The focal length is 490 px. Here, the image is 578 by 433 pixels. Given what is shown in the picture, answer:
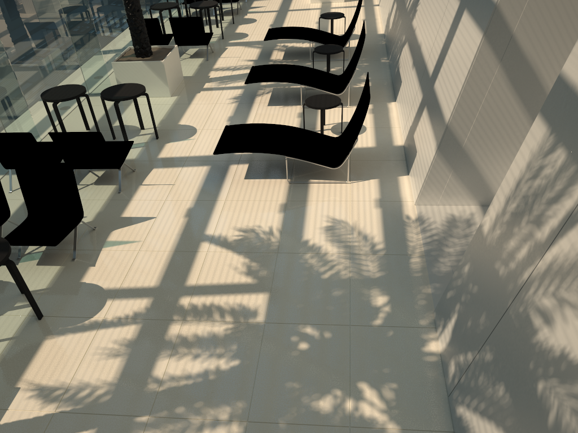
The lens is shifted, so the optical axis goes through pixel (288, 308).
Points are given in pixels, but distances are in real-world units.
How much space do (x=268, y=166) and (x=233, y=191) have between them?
0.82m

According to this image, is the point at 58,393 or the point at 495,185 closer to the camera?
the point at 58,393

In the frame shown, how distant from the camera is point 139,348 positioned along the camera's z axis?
462cm

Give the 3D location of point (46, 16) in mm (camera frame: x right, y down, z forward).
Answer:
(-4082, -4911, 8286)

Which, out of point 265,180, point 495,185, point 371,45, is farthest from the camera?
point 371,45

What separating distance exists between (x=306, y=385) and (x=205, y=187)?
3.72 metres

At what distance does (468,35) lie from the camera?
5293mm

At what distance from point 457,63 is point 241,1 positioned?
1225 cm

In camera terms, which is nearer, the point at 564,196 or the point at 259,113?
the point at 564,196

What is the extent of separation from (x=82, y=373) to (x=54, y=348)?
493 millimetres

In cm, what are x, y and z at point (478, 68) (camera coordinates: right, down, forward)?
(195, -246, 505)

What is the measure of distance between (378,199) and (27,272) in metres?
4.31

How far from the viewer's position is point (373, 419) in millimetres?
3930

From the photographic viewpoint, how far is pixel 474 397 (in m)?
3.57

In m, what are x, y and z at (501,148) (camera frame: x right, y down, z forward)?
(2.42, -1.82, 5.60)

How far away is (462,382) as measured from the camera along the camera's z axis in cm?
382

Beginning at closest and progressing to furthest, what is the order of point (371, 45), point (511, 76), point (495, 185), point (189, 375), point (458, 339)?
point (458, 339) → point (189, 375) → point (511, 76) → point (495, 185) → point (371, 45)

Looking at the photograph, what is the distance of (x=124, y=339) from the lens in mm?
4726

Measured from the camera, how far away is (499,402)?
10.5ft

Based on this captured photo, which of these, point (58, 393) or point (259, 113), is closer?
point (58, 393)

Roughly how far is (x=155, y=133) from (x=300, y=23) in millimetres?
7184

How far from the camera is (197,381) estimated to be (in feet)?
14.1

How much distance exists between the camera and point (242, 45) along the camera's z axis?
38.5ft
